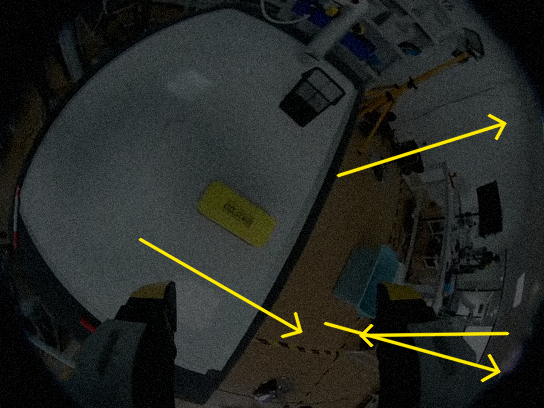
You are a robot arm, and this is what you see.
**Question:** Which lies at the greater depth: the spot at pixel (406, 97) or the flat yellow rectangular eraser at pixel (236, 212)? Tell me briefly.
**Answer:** Looks like the spot at pixel (406, 97).

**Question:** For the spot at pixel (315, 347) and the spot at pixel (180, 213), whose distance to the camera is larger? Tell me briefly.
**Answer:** The spot at pixel (315, 347) lies farther out.

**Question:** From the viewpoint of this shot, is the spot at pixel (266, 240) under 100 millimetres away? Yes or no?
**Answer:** no

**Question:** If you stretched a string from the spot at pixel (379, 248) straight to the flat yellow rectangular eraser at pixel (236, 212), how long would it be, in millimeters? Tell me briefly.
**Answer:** Close to 1256 millimetres.

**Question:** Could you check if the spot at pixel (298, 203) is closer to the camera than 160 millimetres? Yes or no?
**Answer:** no

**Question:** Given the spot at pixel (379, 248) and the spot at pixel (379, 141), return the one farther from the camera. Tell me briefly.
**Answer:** Looks like the spot at pixel (379, 141).

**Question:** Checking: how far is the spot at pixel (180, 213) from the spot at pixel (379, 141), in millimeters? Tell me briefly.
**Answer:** Close to 2351 millimetres.

